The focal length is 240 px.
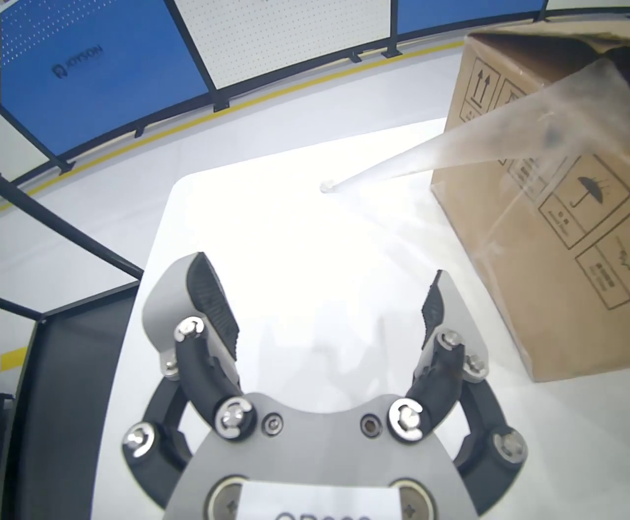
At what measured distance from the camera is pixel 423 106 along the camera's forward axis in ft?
4.725

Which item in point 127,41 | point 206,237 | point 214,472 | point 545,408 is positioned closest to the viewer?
point 214,472

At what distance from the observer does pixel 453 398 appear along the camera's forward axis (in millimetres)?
67

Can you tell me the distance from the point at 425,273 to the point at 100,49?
93.37 inches

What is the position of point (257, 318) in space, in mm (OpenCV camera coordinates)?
(-69, 63, 255)

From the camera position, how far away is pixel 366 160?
0.350 m

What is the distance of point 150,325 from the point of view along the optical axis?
0.252 ft

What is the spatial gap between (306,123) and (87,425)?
173.3 cm

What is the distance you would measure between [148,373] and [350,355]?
218 millimetres

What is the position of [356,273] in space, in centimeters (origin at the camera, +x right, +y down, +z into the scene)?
(3.9, 1.4, 26.1)

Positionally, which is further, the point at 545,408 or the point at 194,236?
the point at 194,236

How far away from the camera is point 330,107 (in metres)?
1.624

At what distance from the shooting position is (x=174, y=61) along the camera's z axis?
5.196 feet

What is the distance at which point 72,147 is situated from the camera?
177.5 centimetres

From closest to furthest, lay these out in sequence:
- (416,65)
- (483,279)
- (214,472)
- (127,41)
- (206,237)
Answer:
1. (214,472)
2. (483,279)
3. (206,237)
4. (127,41)
5. (416,65)

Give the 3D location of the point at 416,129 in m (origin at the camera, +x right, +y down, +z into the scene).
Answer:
(0.151, -0.209, 0.366)

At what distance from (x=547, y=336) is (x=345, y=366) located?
15.6 cm

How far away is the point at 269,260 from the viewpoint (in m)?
0.291

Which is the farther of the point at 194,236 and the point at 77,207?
the point at 77,207

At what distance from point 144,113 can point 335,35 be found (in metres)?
1.623

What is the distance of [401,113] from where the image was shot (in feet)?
4.725

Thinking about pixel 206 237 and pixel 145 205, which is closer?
pixel 206 237

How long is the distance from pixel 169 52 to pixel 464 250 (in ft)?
7.478
